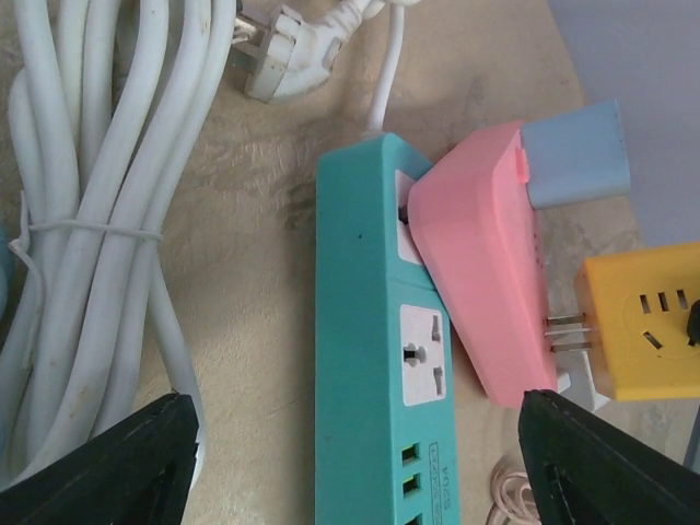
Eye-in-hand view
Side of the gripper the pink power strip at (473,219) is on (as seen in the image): right
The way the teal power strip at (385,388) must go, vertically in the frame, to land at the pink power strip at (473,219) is up.
